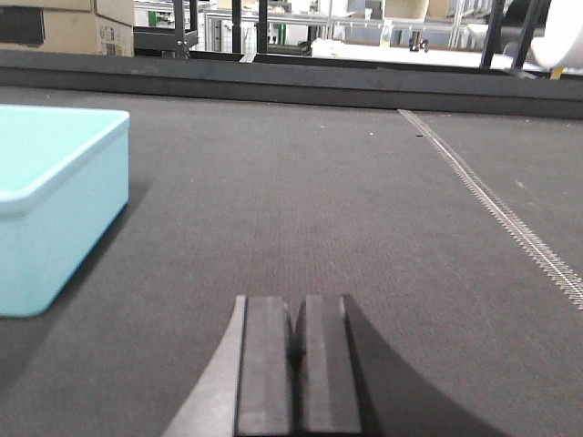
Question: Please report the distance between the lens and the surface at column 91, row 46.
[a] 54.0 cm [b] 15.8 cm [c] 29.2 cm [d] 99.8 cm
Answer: d

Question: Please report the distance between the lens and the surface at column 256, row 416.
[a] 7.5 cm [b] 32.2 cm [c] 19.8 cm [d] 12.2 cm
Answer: a

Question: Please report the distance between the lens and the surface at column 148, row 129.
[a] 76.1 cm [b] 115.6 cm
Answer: a

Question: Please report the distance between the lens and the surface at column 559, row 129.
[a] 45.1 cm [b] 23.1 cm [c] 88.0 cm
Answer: c

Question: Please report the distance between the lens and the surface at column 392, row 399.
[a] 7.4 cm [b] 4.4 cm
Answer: a

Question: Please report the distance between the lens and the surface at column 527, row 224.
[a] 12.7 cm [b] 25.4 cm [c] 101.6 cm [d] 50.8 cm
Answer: d

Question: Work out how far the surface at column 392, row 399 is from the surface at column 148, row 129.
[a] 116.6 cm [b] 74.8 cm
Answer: b

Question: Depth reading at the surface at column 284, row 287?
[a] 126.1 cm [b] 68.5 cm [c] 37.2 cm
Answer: c

